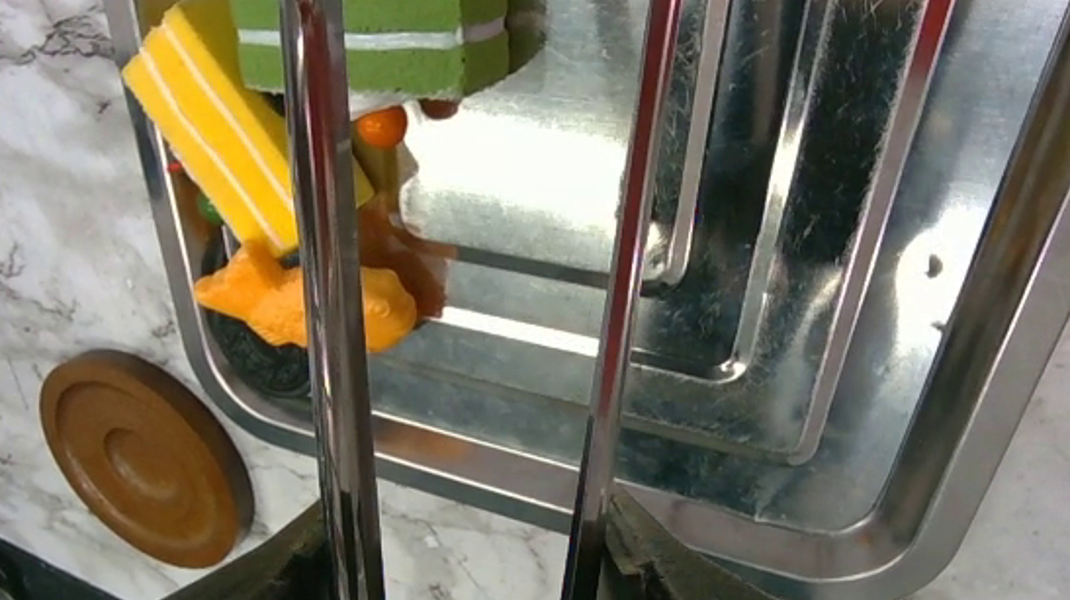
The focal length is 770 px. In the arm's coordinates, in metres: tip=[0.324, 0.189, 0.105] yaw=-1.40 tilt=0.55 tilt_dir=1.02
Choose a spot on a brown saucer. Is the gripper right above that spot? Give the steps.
Brown saucer: pixel (139, 448)
Spot straight below the gripper: (610, 318)
Gap right in the image ≈ -0.208 m
Gap up in the image ≈ -0.099 m
Image right, in the arm's axes = (cos(yaw), sin(yaw)) = (cos(-1.40), sin(-1.40)) = (0.170, -0.985)
Image up, in the arm's axes = (-sin(yaw), cos(yaw)) = (0.985, 0.170)
Move = gap right × image right + gap up × image up = -0.208 × (0.170, -0.985) + (-0.099) × (0.985, 0.170) = (-0.133, 0.188) m
New position = tip + move = (0.324, 0.189) + (-0.133, 0.188) = (0.191, 0.377) m
Distance to move = √((-0.133)² + 0.188²) = 0.230 m
Lined up (within 0.02 m)? 0.230 ≥ 0.02, so no
